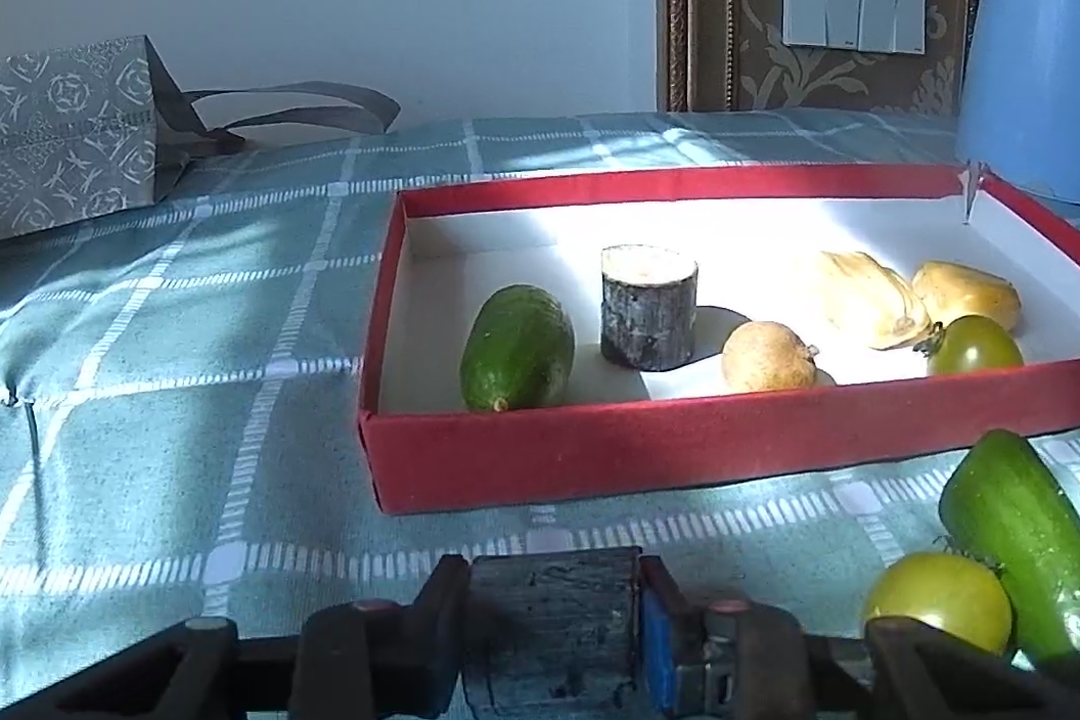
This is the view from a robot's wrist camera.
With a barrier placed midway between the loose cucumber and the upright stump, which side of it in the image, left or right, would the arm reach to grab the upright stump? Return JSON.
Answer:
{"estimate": "left"}
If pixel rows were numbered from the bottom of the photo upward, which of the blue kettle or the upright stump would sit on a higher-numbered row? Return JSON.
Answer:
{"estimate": "the blue kettle"}
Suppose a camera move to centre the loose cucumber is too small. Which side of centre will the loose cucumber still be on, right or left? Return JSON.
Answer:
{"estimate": "right"}
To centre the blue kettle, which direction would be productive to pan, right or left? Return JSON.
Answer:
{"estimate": "right"}
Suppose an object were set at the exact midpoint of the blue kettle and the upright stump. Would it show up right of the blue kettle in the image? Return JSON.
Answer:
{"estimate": "no"}
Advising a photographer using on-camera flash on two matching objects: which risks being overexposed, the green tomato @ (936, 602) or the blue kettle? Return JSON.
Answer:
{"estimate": "the green tomato"}
